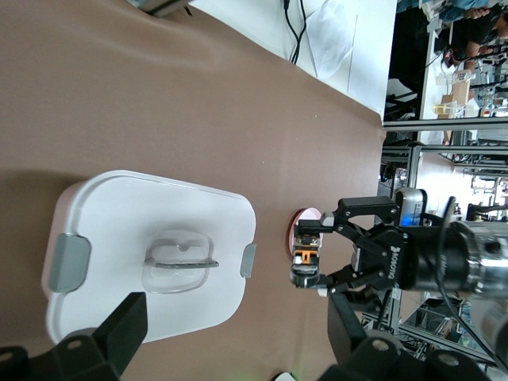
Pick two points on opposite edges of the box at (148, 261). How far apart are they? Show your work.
True size ~ 24.2 cm
Opposite edges: (148, 174), (149, 341)
Apparent size = sqrt((149 - 148)**2 + (341 - 174)**2) = 167 px
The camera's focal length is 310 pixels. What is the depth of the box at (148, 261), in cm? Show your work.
Distance = focal length * true size / apparent size = 310 * 24.2 / 167 = 44.9 cm
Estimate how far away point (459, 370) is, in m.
0.090
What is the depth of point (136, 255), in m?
0.413
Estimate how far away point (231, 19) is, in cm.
69.1
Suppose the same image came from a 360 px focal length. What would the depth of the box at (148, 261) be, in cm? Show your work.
Distance = focal length * true size / apparent size = 360 * 24.2 / 167 = 52.2 cm
